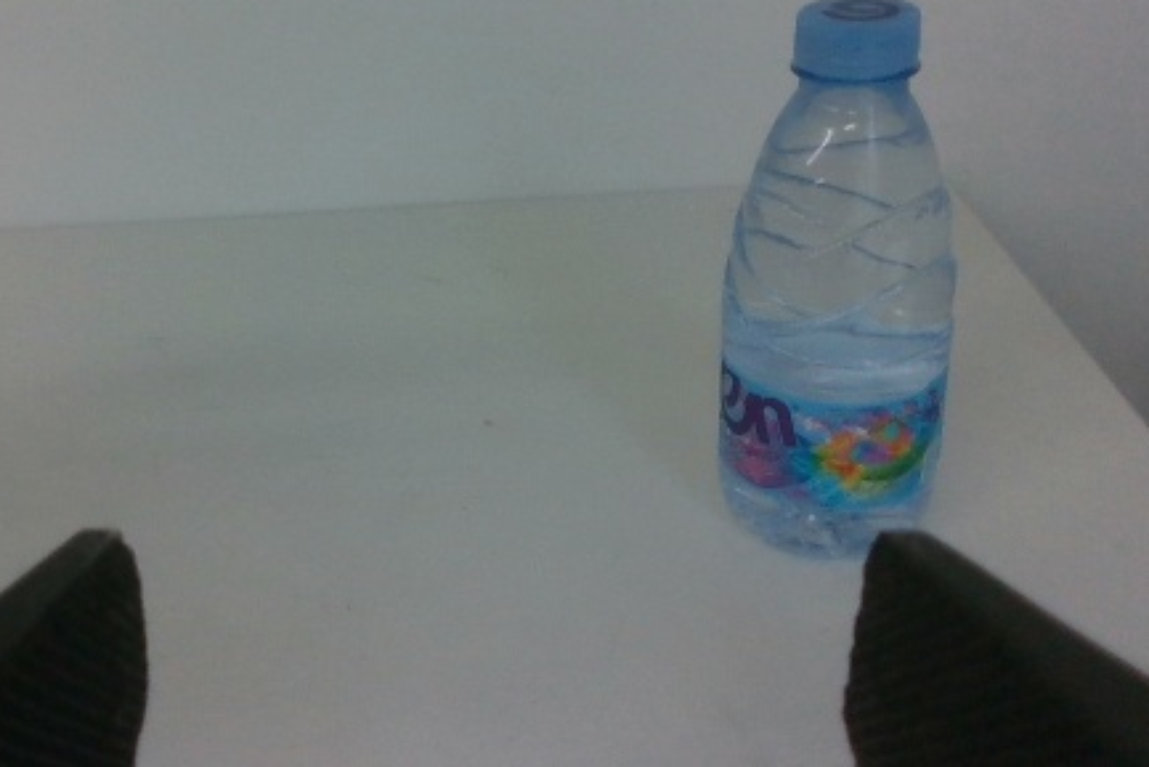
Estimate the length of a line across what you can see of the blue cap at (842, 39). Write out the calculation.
True span ≈ 3.2 cm
Endpoints: (794, 39), (919, 39)
Apparent span = 919 - 794 = 125 px
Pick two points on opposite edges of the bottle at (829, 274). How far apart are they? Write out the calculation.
True span ≈ 6.4 cm
Endpoints: (726, 271), (954, 279)
Apparent span = sqrt((954 - 726)^2 + (279 - 271)^2) = 228 px
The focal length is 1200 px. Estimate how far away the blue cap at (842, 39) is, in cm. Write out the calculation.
Depth = focal length * true span / apparent span = 1200 * 3.2 / 125 = 30.7 cm
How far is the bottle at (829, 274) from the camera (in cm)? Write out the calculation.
Depth = focal length * true span / apparent span = 1200 * 6.4 / 228 = 33.7 cm
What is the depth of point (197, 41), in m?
0.618
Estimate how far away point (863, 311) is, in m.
0.337
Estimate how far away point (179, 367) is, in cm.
52.2
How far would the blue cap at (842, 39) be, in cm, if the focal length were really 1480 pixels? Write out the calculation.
Depth = focal length * true span / apparent span = 1480 * 3.2 / 125 = 37.9 cm
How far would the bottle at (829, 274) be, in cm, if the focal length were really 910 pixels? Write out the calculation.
Depth = focal length * true span / apparent span = 910 * 6.4 / 228 = 25.5 cm
